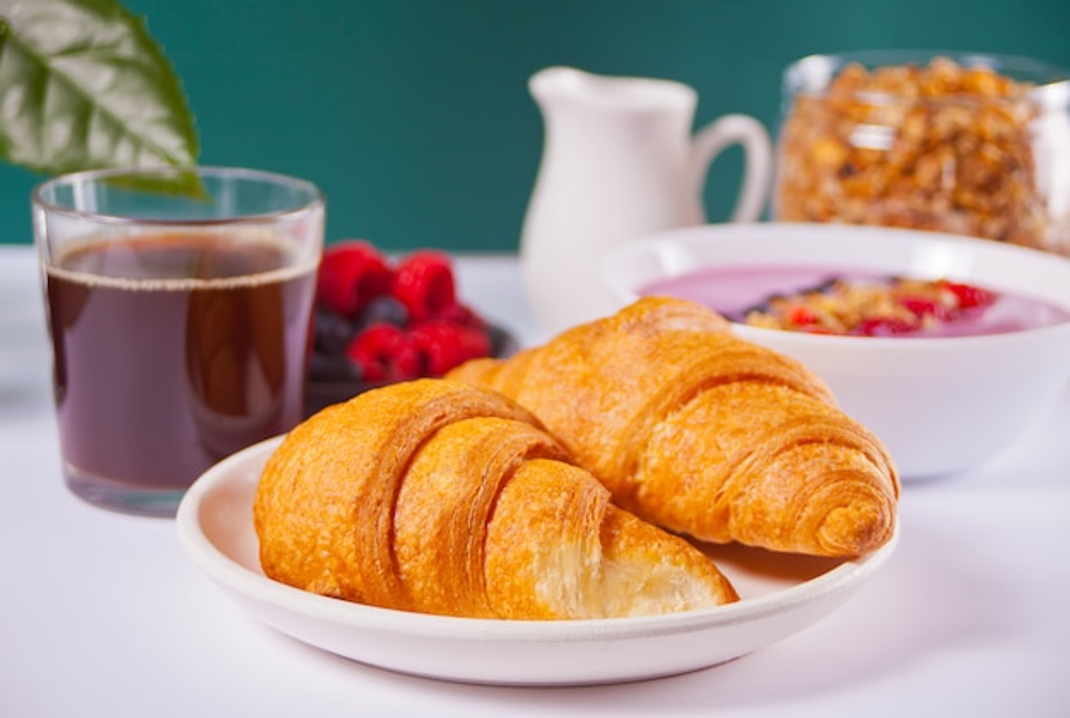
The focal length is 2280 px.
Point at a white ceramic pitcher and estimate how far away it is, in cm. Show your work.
Location: (619, 180)
Endpoints: (527, 293), (694, 91)
Span in pixels = √((694 - 527)² + (293 - 91)²) = 262 px
Actual span ≈ 9.6 cm
Distance from the camera = focal length · actual span / span in pixels = 2280 · 9.6 / 262 = 83.5 cm
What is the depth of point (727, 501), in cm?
58.5
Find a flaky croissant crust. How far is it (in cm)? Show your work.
Location: (462, 517)
Endpoints: (264, 472), (732, 588)
Span in pixels = √((732 - 264)² + (588 - 472)²) = 482 px
Actual span ≈ 11.9 cm
Distance from the camera = focal length · actual span / span in pixels = 2280 · 11.9 / 482 = 56.3 cm
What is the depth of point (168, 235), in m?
0.63
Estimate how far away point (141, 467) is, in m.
0.65
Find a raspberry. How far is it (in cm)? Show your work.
Location: (448, 344)
Endpoints: (412, 341), (489, 344)
Span in pixels = √((489 - 412)² + (344 - 341)²) = 77 px
Actual span ≈ 2.6 cm
Distance from the camera = focal length · actual span / span in pixels = 2280 · 2.6 / 77 = 77.0 cm
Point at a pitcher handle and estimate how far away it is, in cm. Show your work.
Location: (751, 161)
Endpoints: (718, 118), (759, 217)
Span in pixels = √((759 - 718)² + (217 - 118)²) = 107 px
Actual span ≈ 4.2 cm
Distance from the camera = focal length · actual span / span in pixels = 2280 · 4.2 / 107 = 89.5 cm
